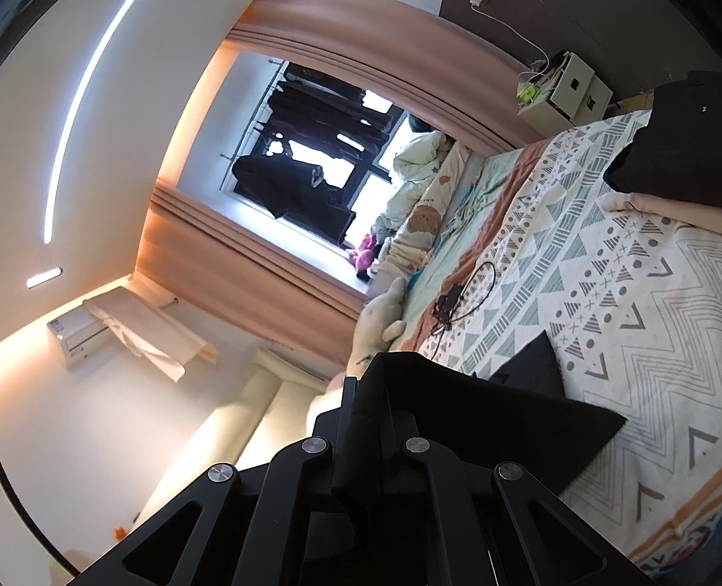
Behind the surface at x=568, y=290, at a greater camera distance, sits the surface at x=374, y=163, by 6.8 ft.
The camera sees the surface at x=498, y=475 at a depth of 0.2 ft.
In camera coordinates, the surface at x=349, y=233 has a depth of 8.9 ft.
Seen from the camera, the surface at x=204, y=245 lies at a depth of 6.1 ft.
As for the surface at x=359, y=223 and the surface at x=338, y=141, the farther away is the surface at x=359, y=223.
